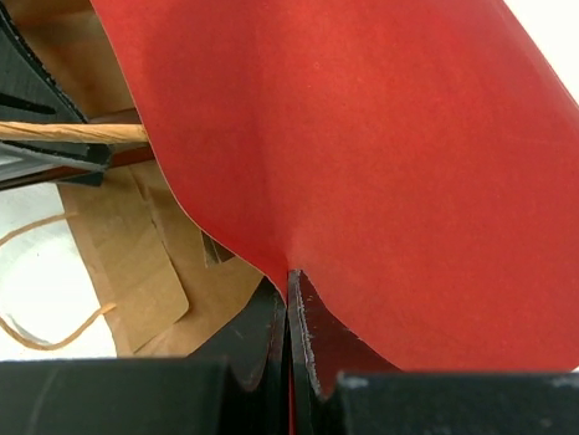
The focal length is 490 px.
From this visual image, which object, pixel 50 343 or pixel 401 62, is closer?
pixel 401 62

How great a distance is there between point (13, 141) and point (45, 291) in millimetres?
160

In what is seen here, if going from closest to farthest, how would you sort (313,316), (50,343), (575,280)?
1. (313,316)
2. (575,280)
3. (50,343)

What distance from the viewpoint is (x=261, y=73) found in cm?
15.8

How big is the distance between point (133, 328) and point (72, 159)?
9.7 cm

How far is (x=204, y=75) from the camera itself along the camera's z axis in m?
0.147

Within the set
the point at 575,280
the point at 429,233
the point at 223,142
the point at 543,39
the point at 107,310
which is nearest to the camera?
the point at 223,142

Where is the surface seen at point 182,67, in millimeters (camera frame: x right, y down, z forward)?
(-32, -44, 143)

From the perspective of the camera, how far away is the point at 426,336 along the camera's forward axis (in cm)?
15.9

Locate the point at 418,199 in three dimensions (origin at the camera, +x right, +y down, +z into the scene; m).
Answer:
(0.045, -0.006, 0.172)

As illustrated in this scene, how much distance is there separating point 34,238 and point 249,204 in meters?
0.268

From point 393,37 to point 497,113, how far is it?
5.5 cm

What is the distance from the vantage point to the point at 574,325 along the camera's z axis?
0.645 ft

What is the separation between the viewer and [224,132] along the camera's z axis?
14.7cm

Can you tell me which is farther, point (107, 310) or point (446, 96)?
point (107, 310)

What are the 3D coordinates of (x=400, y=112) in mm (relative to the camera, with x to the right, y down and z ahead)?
(40, -38, 176)

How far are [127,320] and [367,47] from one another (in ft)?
0.638

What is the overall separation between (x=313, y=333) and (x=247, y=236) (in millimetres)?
51

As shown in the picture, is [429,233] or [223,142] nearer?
[223,142]

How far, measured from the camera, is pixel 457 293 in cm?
17.0

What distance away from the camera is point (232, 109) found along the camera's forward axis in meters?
0.151

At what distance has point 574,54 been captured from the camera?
411 millimetres

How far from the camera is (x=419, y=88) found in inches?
7.23
